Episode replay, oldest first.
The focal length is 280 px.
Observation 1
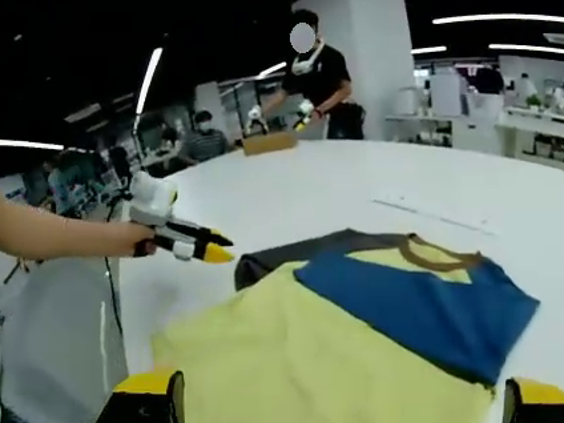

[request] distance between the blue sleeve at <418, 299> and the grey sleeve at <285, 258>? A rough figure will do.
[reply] 229 mm
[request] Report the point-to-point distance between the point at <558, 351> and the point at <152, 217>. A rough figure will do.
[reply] 540 mm
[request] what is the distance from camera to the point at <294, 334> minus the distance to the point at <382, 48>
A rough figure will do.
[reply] -2359 mm
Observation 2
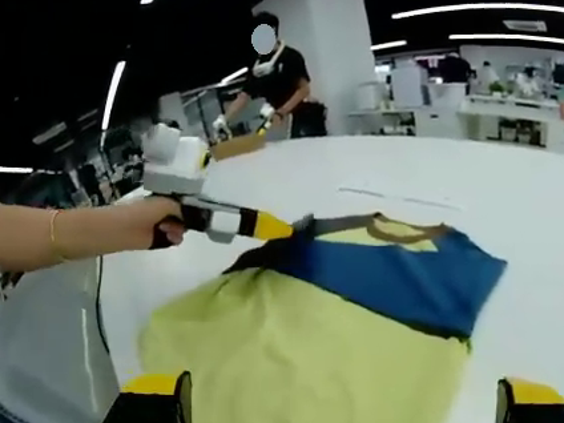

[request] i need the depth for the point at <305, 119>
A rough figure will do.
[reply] 1738 mm
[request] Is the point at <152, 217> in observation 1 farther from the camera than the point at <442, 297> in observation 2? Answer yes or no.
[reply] yes
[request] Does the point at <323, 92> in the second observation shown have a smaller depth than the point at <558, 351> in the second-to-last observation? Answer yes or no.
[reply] no
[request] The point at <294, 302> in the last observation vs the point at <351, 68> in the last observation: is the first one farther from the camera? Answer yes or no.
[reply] no
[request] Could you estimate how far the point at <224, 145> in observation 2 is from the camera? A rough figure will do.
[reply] 1552 mm
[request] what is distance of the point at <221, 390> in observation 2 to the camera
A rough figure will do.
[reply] 229 mm
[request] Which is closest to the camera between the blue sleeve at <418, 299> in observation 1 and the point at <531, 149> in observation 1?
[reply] the blue sleeve at <418, 299> in observation 1
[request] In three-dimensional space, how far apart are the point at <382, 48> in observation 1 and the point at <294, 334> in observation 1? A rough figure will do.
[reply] 3257 mm
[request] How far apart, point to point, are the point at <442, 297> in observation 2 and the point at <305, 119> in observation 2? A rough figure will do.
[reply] 1638 mm
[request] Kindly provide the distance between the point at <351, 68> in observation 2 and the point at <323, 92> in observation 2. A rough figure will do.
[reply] 544 mm
